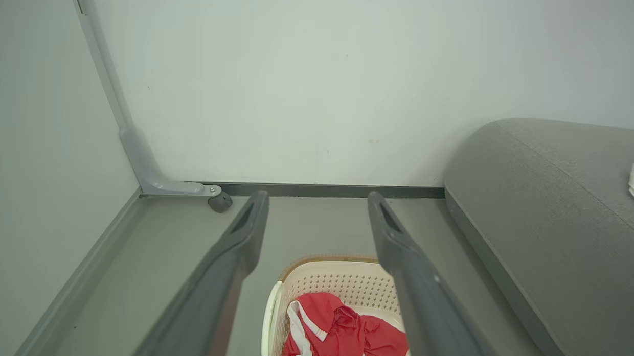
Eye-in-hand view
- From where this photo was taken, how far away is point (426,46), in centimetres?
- 55.1 centimetres.
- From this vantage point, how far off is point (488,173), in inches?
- 22.2 inches.
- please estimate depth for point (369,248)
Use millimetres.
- 639 millimetres.
